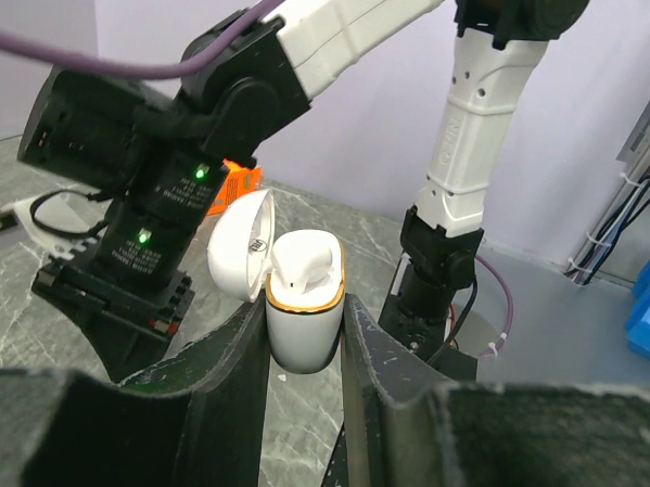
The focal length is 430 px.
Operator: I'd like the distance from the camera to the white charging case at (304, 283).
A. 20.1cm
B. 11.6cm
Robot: B. 11.6cm
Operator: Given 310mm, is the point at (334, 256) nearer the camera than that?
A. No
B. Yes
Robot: B. Yes
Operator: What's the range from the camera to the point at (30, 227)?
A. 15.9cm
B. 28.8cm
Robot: B. 28.8cm
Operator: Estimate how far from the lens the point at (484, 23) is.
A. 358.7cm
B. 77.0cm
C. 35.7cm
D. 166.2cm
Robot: C. 35.7cm
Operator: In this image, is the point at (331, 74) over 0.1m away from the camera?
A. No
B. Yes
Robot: B. Yes
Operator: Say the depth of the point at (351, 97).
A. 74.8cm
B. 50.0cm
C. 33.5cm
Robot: A. 74.8cm
